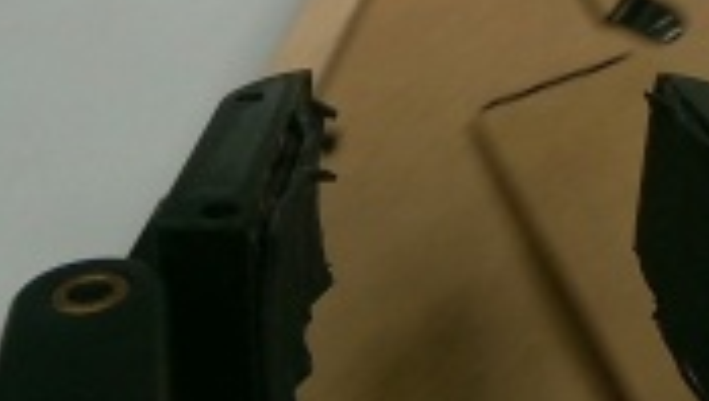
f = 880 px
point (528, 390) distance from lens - 126 mm
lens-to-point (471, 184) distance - 139 mm
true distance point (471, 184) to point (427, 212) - 9 mm
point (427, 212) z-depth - 138 mm
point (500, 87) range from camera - 145 mm
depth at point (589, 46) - 147 mm
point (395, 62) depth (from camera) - 148 mm
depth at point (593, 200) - 132 mm
